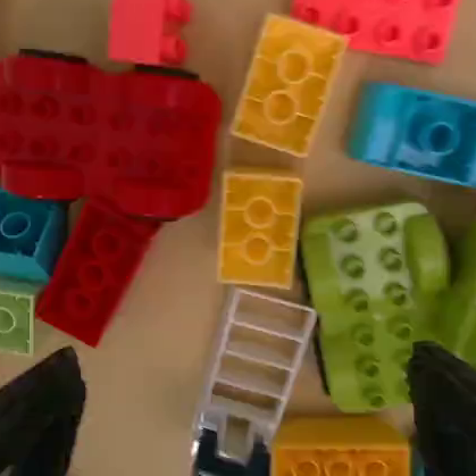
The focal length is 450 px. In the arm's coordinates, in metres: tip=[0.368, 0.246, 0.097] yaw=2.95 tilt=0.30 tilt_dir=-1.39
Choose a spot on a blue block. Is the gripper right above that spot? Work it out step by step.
Blue block: pixel (425, 134)
Where the gripper would land: (272, 249)
Offset right in the image ≈ 0.061 m
Offset up in the image ≈ 0.048 m
Image right, in the arm's axes = (cos(yaw), sin(yaw)) = (cos(2.95), sin(2.95)) = (-0.982, 0.190)
Image up, in the arm's axes = (-sin(yaw), cos(yaw)) = (-0.190, -0.982)
Move = offset right × image right + offset up × image up = 0.061 × (-0.982, 0.190) + 0.048 × (-0.190, -0.982) = (-0.069, -0.036) m
New position = tip + move = (0.368, 0.246) + (-0.069, -0.036) = (0.299, 0.210) m
Distance to move = √((-0.069)² + (-0.036)²) = 0.078 m
Lined up (within 0.02 m)? 0.078 ≥ 0.02, so no
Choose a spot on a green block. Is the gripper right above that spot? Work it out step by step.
Green block: pixel (375, 262)
Where the gripper would land: (272, 249)
Offset right in the image ≈ 0.044 m
Offset up in the image ≈ -0.006 m
Image right, in the arm's axes = (cos(yaw), sin(yaw)) = (cos(2.95), sin(2.95)) = (-0.982, 0.190)
Image up, in the arm's axes = (-sin(yaw), cos(yaw)) = (-0.190, -0.982)
Move = offset right × image right + offset up × image up = 0.044 × (-0.982, 0.190) + (-0.006) × (-0.190, -0.982) = (-0.042, 0.014) m
New position = tip + move = (0.368, 0.246) + (-0.042, 0.014) = (0.326, 0.260) m
Distance to move = √((-0.042)² + 0.014²) = 0.044 m
Lined up (within 0.02 m)? 0.044 ≥ 0.02, so no
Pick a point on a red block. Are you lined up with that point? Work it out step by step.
Red block: pixel (395, 13)
Where the gripper would land: (272, 249)
Offset right in the image ≈ 0.049 m
Offset up in the image ≈ 0.096 m
Image right, in the arm's axes = (cos(yaw), sin(yaw)) = (cos(2.95), sin(2.95)) = (-0.982, 0.190)
Image up, in the arm's axes = (-sin(yaw), cos(yaw)) = (-0.190, -0.982)
Move = offset right × image right + offset up × image up = 0.049 × (-0.982, 0.190) + 0.096 × (-0.190, -0.982) = (-0.066, -0.085) m
New position = tip + move = (0.368, 0.246) + (-0.066, -0.085) = (0.302, 0.161) m
Distance to move = √((-0.066)² + (-0.085)²) = 0.108 m
Lined up (within 0.02 m)? 0.108 ≥ 0.02, so no
